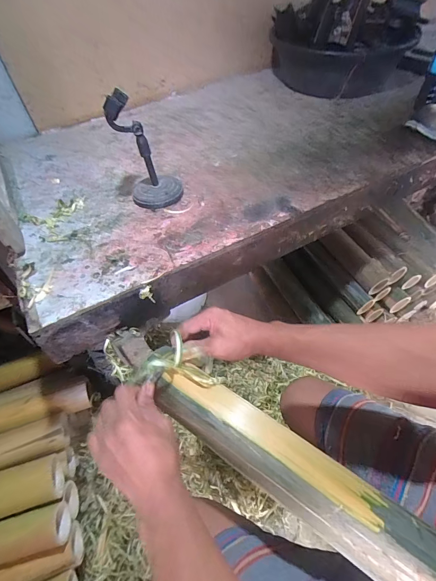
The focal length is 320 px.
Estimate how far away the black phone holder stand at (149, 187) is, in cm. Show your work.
Edge pixels: (106, 96), (173, 204)
Actual span ≈ 25.3 cm
Span in the image = sqrt((173 - 106)^2 + (204 - 96)^2) = 127 px
Depth = focal length * actual span / span in the image = 320 * 25.3 / 127 = 63.7 cm
